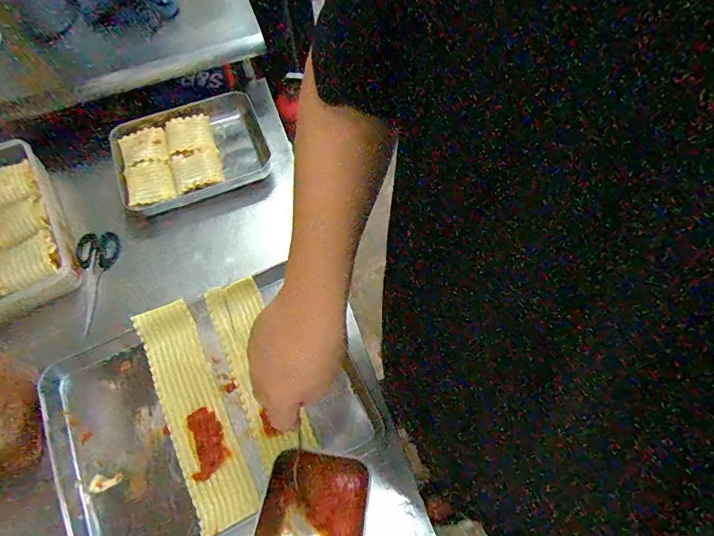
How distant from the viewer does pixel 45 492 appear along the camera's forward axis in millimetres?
549

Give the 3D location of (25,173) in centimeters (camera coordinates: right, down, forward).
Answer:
(-50.8, -14.4, 67.3)

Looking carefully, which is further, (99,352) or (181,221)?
(181,221)

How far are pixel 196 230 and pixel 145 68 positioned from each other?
0.28 meters

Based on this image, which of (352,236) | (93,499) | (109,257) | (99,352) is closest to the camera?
(352,236)

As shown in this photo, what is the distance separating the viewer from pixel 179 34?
0.75 meters

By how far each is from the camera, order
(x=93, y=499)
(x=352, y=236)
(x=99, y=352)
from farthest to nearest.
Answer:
(x=99, y=352), (x=93, y=499), (x=352, y=236)

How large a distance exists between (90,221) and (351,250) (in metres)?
0.48

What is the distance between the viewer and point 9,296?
2.003 ft

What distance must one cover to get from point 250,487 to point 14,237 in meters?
0.48

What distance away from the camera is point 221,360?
0.63 metres

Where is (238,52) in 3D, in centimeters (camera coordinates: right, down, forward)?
(-20.8, -37.9, 77.2)

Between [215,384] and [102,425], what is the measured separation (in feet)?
0.50

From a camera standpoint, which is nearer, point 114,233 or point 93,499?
point 93,499

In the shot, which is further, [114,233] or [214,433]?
[114,233]

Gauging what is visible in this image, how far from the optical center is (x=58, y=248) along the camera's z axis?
645 millimetres

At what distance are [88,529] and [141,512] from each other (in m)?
0.06

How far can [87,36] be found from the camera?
2.413 ft

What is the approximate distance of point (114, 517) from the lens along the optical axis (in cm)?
54.4

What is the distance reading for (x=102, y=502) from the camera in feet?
1.81

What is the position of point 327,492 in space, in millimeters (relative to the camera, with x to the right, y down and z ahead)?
(-32, 240, 471)

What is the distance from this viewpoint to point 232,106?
2.640 feet

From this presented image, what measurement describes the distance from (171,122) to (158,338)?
0.38 metres
